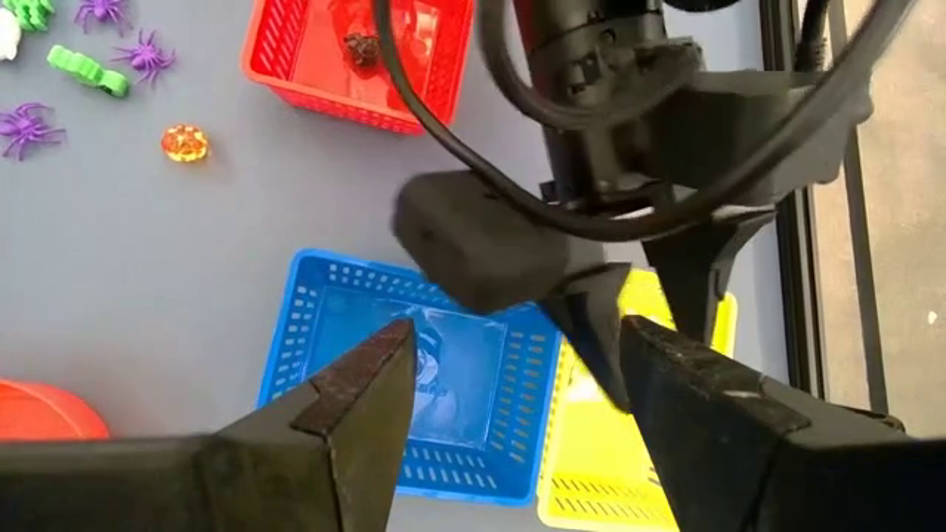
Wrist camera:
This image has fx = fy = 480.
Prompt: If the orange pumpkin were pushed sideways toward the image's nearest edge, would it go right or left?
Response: left

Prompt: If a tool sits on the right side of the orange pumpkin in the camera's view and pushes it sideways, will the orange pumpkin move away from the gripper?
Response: yes

